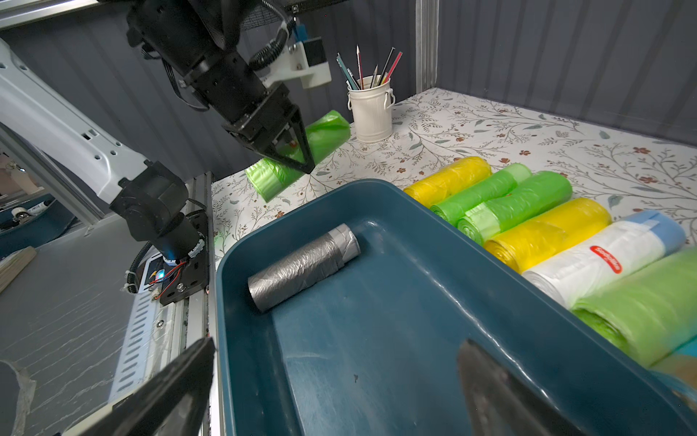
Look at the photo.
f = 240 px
end effector advance needed to reach the bright green roll at (497, 185):
256 mm.
lens-to-grey roll at (323, 256) distance:
313 mm.
the bright green roll at (497, 185) left/right of gripper:
Right.
camera depth of the white roll at (625, 247):
232 mm.
the white roll at (625, 247) left-right relation to gripper:
Right.
